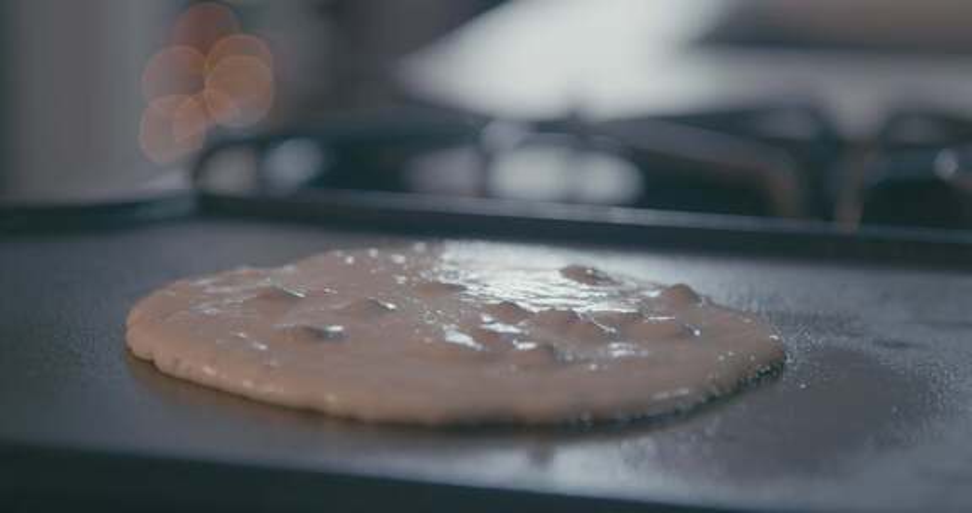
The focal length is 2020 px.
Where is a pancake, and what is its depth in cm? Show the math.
Location: (451, 340)
Edge pixels: (127, 324), (780, 350)
Span in pixels = √((780 - 127)² + (350 - 324)²) = 654 px
Actual span ≈ 12.5 cm
Depth = focal length × actual span / span in pixels = 2020 × 12.5 / 654 = 38.6 cm
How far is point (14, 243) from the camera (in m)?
0.446
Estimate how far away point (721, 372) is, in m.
0.382
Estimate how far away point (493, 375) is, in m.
0.374
